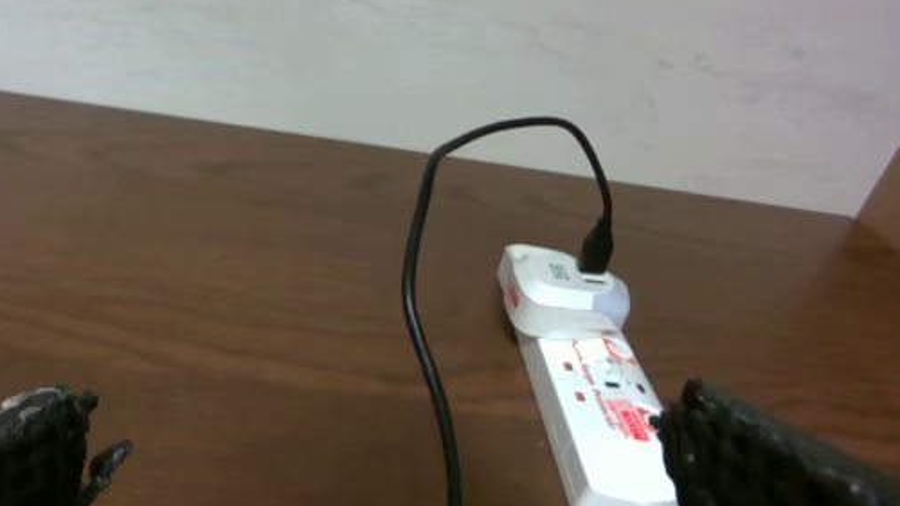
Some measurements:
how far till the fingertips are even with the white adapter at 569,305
Around 21.6 centimeters forward.
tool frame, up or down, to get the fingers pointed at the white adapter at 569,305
Move the gripper down.
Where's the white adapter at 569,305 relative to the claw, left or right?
right
